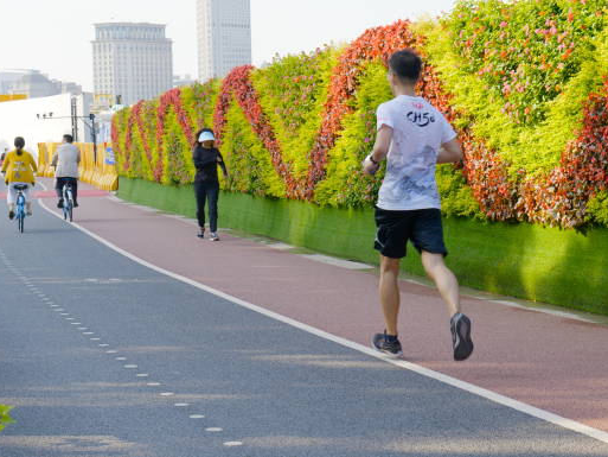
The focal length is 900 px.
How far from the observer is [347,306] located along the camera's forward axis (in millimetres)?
8868

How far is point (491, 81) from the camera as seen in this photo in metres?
9.53

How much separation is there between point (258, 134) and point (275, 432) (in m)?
12.9

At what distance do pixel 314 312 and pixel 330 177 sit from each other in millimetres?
5406

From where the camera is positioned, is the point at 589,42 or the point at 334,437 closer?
the point at 334,437

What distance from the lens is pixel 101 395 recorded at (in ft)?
17.6

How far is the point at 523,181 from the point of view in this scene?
9.10 metres

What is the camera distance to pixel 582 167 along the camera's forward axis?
26.5 ft

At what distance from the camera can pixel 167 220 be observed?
72.0ft

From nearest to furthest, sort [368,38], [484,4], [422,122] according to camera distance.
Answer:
[422,122] → [484,4] → [368,38]

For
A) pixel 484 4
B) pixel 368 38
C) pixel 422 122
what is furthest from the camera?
pixel 368 38

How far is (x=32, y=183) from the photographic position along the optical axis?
19.5 m

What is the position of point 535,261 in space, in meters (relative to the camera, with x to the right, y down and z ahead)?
(2.30, 0.33, 9.06)

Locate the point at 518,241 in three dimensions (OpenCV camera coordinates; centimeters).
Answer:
(221, 13, 941)

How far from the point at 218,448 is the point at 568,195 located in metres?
5.02

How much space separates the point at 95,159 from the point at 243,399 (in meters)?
44.9

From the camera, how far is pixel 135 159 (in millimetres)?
31574

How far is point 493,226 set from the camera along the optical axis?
9.89 metres

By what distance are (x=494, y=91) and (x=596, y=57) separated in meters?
1.50

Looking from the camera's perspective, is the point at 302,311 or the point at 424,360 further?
the point at 302,311

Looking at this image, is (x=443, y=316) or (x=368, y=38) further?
(x=368, y=38)

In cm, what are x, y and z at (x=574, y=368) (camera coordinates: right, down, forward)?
(177, 92, 599)

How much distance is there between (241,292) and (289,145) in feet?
19.3
